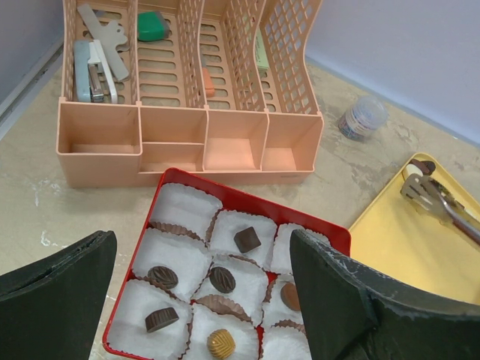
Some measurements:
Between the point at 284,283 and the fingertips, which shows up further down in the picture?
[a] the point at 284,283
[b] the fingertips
[a]
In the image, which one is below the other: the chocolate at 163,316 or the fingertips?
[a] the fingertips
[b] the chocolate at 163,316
[b]
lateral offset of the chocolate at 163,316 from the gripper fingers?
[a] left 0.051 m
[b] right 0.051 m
[a]
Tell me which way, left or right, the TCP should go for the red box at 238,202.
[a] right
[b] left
[a]
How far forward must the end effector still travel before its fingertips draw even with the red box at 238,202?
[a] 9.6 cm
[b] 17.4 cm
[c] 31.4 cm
[b]
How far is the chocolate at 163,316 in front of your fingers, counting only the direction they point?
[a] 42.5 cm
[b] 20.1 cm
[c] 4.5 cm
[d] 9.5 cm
[c]
